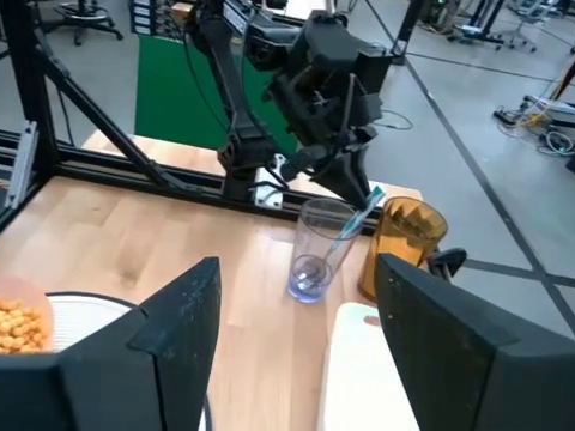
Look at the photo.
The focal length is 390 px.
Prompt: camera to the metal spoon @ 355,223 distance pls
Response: 1.8 ft

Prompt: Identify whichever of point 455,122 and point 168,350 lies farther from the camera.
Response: Point 455,122

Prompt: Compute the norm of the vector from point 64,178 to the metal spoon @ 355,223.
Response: 1.8 ft

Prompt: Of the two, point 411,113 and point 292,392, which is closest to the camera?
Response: Point 292,392

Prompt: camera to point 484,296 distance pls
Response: 7.0 ft

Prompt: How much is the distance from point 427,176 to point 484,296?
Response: 3.7 ft

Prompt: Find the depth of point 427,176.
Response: 9.9 ft

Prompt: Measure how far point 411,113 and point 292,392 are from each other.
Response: 12.5 ft

